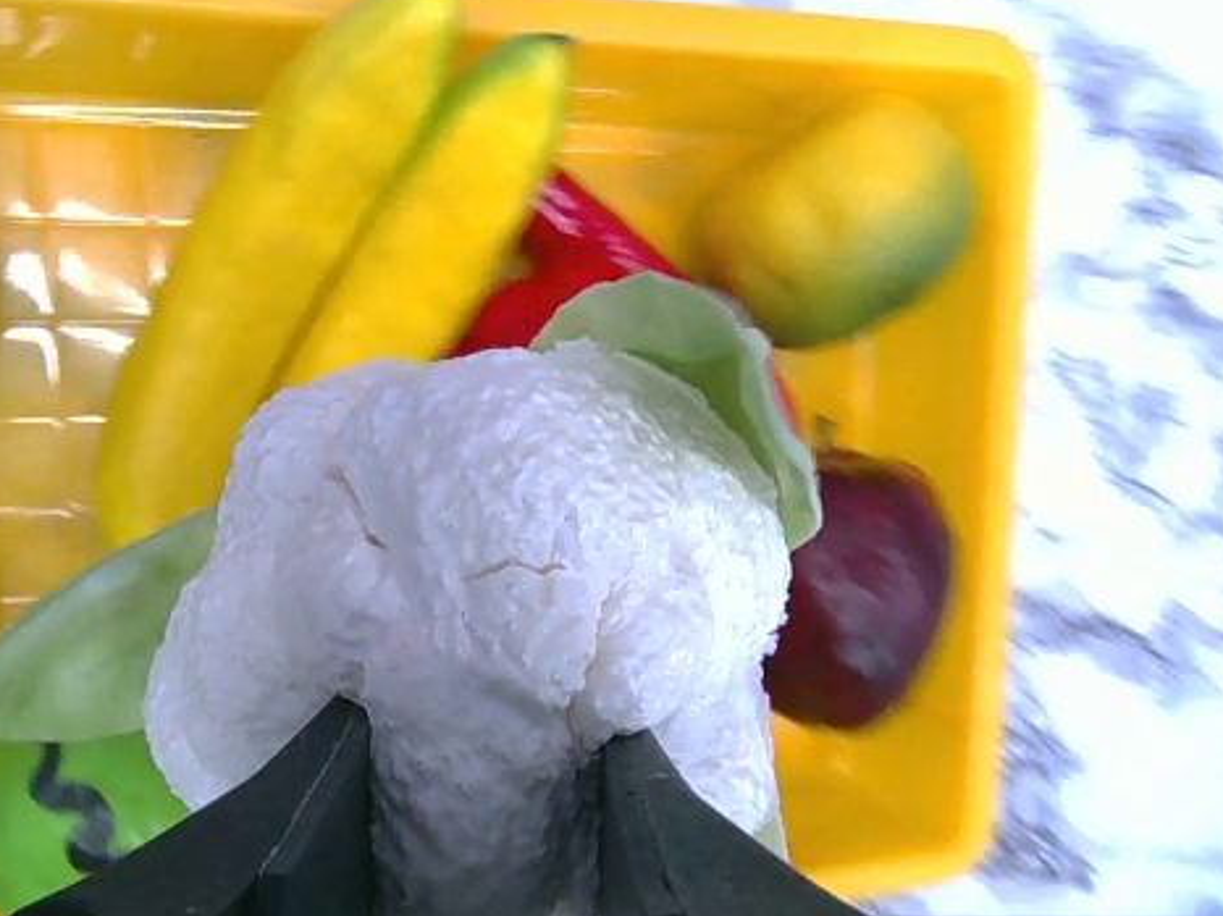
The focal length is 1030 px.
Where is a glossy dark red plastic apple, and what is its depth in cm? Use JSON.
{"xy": [875, 576], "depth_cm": 28.1}
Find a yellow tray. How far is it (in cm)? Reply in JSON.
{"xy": [64, 98], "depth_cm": 26.6}
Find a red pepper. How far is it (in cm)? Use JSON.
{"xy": [578, 242], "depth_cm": 28.6}
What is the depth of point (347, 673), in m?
0.13
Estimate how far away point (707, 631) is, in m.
0.13
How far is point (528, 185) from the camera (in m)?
0.24
